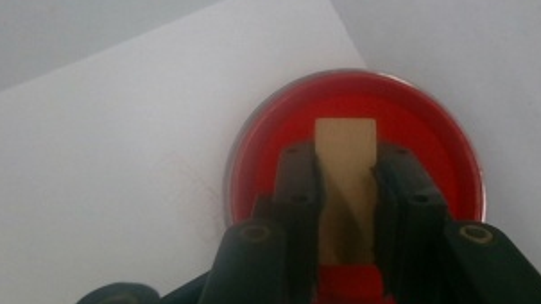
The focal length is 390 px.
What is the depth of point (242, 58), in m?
0.138
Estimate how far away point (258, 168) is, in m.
0.117
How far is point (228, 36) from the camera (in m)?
0.140
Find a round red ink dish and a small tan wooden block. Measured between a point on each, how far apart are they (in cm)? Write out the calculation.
Round red ink dish: pixel (335, 93), depth ≈ 12.4 cm
Small tan wooden block: pixel (344, 135), depth ≈ 9.4 cm
Difference across the image ≈ 1.5 cm
Depth difference = 12.4 − 9.4 = 3.0 cm
Straight-line distance = √(difference across the image² + depth difference²) = √(1.5² + 3.0²) = 3.4 cm
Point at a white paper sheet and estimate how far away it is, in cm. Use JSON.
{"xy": [77, 161], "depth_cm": 12.7}
